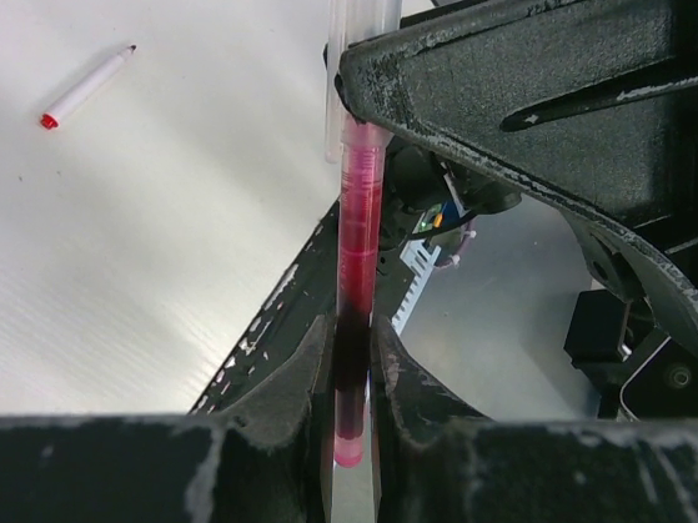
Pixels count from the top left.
[request] how far the red translucent pen cap at column 355, row 250 from the spot at pixel column 264, row 45
[reply] 356 mm.
[request] how far the spot at pixel column 227, row 315 from the spot at pixel column 427, row 305
[reply] 215 mm.
[request] how far the spot at pixel column 242, row 91 from the spot at pixel column 496, row 206
[reply] 226 mm.
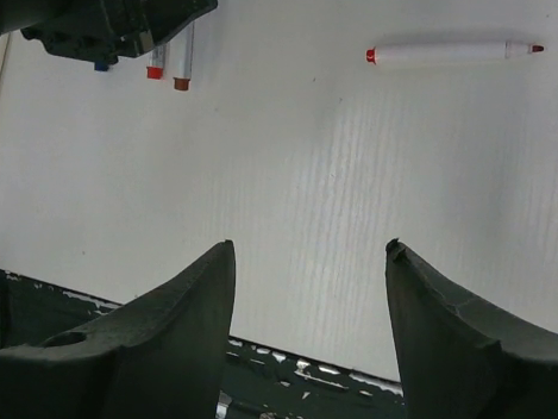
[request] how far the table at column 530, row 206 from the uncapped pen at column 452, row 52
[reply] 88 mm.
[request] how far the spot at pixel column 286, row 402 from the spot at pixel column 144, row 262
[reply] 141 mm.
[request] how far the spot at pixel column 261, row 233 from the spot at pixel column 491, row 101
[reply] 157 mm.
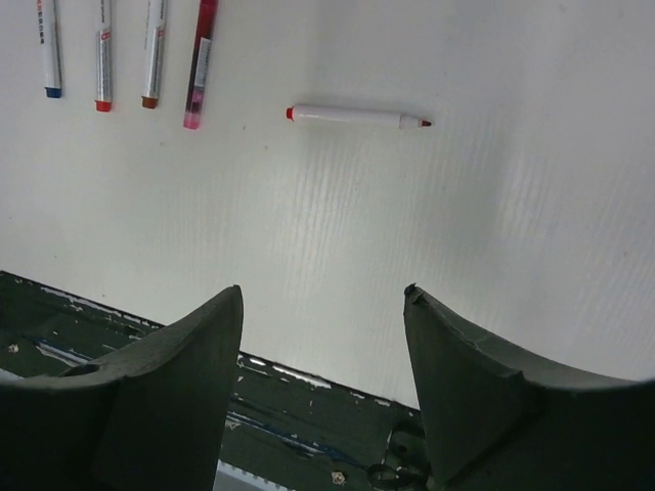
[request] how far the spot at pixel column 269, row 223 from the table at column 481, row 235
[reply] 139 mm.
[request] how far the spot at pixel column 391, row 305 from the spot at pixel column 256, row 151
[reply] 137 mm.
[request] how far the spot at pixel column 27, row 211 from the spot at pixel column 286, row 49
[reply] 285 mm.
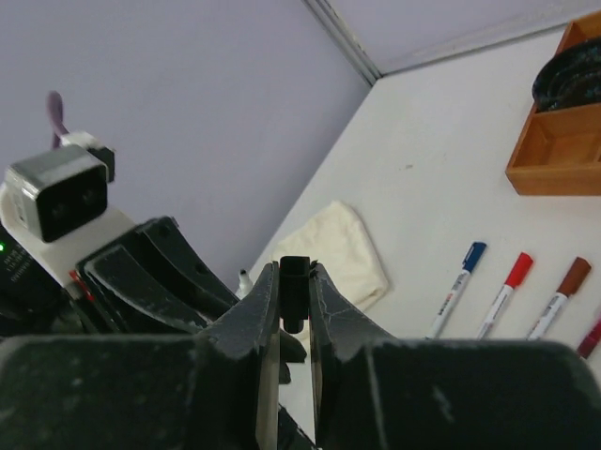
[request] how far the short black pen cap at column 296, row 281 from the spot at pixel column 449, row 127
[reply] 564 mm.
[request] how far the spot at pixel column 48, row 157 from the spot at pixel column 79, row 279
[reply] 65 mm.
[request] how far the spot at pixel column 44, row 74 from the spot at pixel column 448, row 425
[reply] 773 mm.
